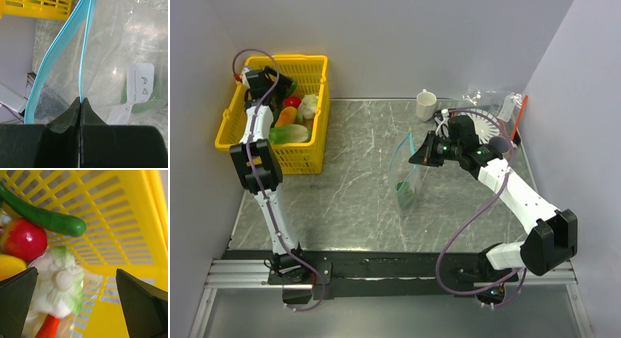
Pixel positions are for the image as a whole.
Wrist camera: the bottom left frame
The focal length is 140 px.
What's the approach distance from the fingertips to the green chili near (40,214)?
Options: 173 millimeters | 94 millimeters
94 millimeters
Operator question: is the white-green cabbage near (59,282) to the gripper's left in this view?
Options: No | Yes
Yes
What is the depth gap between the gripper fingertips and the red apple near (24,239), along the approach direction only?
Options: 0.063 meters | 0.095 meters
0.063 meters
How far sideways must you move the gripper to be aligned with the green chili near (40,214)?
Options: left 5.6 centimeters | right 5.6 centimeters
left 5.6 centimeters
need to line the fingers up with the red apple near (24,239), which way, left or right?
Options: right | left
left
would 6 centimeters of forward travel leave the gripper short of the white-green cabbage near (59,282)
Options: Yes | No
No
